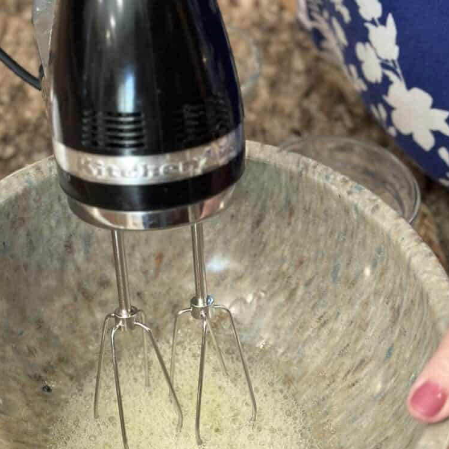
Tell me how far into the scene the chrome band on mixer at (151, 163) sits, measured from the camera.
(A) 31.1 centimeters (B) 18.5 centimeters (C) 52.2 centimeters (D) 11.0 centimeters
(C)
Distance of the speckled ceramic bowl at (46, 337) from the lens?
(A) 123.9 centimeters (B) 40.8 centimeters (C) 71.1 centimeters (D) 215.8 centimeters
(C)
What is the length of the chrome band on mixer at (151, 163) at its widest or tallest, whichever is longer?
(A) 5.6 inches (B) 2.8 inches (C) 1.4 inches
(B)
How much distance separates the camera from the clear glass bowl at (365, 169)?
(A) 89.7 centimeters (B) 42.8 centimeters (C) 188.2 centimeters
(A)
